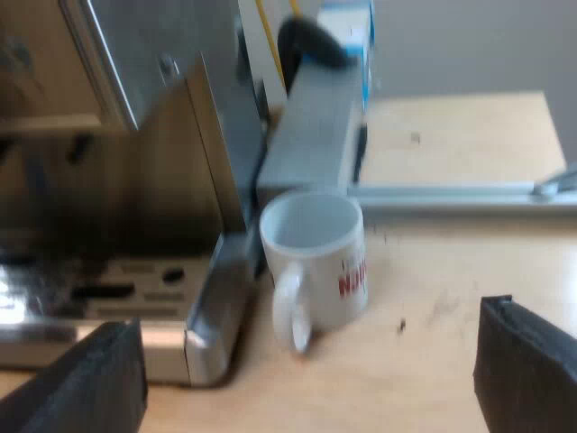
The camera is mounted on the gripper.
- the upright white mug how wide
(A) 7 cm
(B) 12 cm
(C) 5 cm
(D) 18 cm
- A
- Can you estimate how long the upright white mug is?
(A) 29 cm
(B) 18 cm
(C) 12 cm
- C
